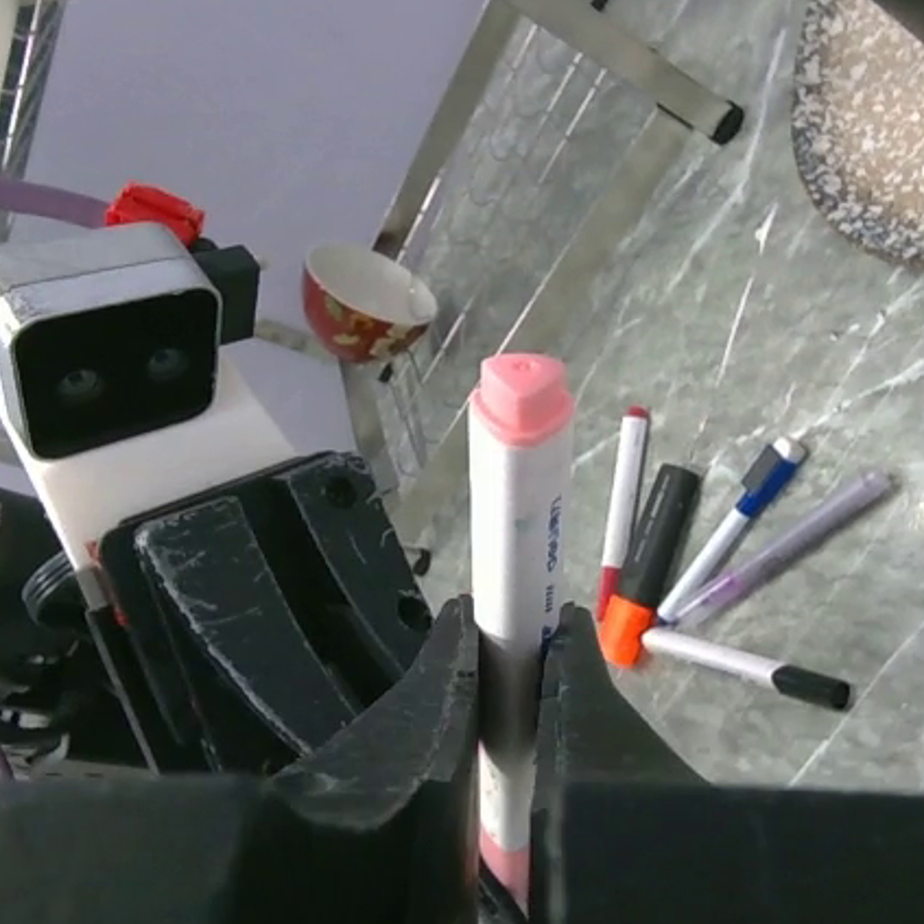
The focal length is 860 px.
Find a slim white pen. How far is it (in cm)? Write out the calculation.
Pixel: (625, 496)
Edges: (610, 596), (637, 406)
Size in the image = √((637 - 610)² + (596 - 406)²) = 192 px
Actual size ≈ 10.9 cm
Distance = focal length × actual size / size in the image = 860 × 10.9 / 192 = 48.8 cm
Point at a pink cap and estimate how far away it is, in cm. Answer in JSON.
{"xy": [523, 400], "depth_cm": 10.2}
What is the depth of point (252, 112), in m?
0.757
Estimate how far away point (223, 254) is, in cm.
18.4
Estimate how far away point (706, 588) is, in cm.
41.0
